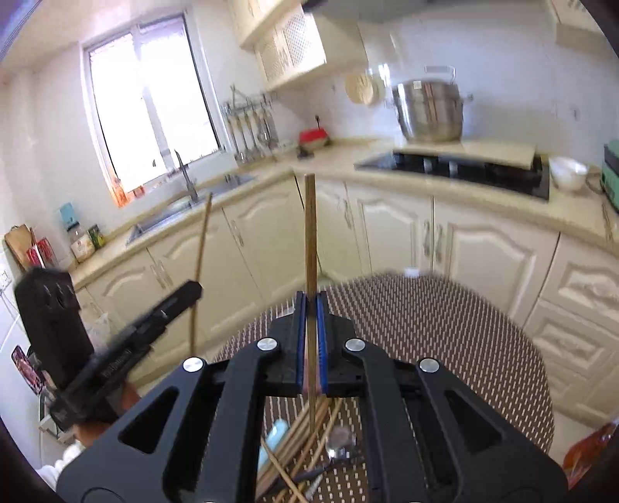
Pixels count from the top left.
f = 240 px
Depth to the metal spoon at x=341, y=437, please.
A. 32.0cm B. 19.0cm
B

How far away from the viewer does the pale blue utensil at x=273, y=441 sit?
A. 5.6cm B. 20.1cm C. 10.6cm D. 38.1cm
B

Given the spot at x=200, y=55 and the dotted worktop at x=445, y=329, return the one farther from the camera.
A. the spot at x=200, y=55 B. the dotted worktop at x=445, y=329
A

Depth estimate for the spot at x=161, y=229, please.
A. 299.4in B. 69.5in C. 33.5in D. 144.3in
C

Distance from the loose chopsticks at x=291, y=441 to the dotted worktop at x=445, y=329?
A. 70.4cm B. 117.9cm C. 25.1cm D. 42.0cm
C

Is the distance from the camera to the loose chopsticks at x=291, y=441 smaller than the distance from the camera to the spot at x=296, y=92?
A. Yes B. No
A

